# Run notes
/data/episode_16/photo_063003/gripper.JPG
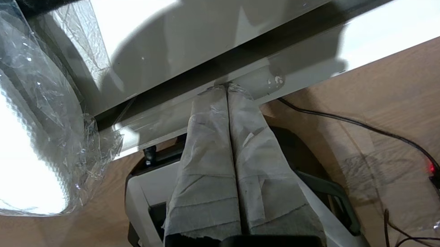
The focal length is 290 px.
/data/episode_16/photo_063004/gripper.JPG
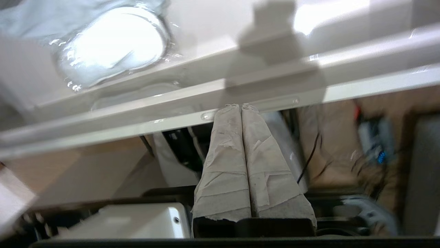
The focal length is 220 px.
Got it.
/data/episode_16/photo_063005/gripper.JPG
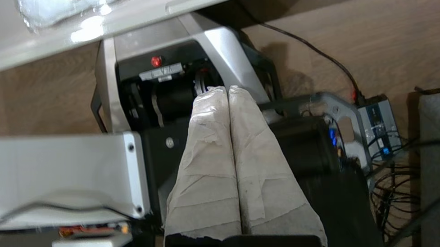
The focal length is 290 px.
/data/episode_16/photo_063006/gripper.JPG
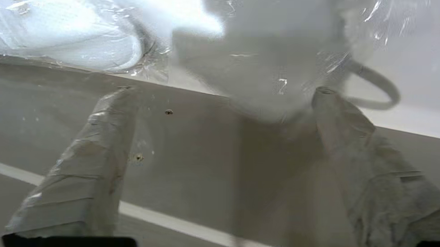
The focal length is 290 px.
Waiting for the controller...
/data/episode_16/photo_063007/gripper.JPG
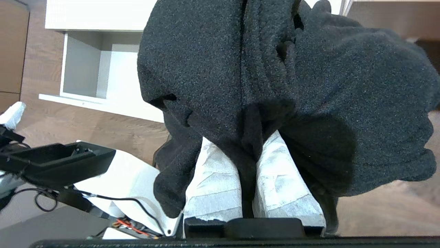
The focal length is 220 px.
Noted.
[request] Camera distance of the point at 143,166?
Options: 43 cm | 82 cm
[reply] 43 cm
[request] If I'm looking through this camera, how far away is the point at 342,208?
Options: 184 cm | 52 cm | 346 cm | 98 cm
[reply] 98 cm
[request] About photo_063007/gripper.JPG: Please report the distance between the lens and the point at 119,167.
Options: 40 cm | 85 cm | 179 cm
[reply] 40 cm
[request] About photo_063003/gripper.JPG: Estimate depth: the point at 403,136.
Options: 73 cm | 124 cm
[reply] 73 cm
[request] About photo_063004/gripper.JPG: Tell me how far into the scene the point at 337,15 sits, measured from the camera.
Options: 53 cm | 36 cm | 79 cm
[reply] 36 cm
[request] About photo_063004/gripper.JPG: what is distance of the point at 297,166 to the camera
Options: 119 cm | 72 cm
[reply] 72 cm
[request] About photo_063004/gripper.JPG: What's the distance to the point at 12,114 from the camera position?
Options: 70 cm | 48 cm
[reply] 70 cm
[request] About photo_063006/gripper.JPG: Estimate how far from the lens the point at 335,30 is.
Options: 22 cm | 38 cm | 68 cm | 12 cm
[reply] 22 cm
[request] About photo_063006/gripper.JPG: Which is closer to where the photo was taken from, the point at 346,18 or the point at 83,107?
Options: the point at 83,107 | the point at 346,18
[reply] the point at 346,18
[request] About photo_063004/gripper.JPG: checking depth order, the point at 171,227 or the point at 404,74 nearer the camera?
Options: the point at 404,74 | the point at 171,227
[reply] the point at 404,74
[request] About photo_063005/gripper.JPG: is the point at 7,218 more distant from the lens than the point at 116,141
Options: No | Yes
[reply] No
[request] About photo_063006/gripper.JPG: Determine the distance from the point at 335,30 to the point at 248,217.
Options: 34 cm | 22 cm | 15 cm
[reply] 15 cm
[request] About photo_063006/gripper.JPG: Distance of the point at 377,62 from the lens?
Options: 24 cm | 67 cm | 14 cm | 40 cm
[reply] 24 cm
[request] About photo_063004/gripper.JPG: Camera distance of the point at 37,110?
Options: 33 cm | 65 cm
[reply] 65 cm
